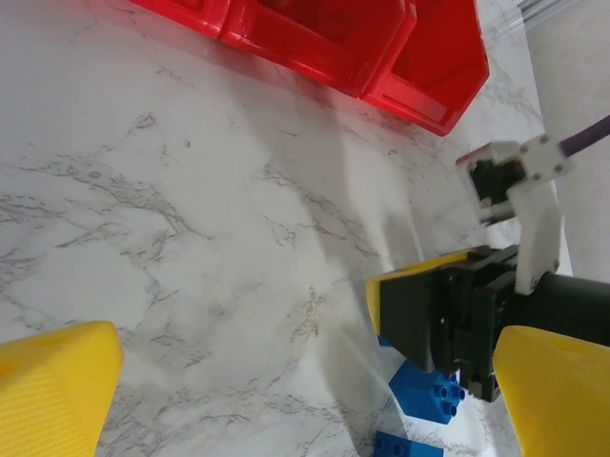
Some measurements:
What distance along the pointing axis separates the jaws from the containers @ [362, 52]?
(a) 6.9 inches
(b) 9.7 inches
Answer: (b)
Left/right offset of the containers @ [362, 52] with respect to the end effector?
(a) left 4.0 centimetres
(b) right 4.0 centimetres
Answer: (b)
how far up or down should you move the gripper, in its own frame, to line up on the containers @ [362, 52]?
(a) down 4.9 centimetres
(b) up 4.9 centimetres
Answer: (b)
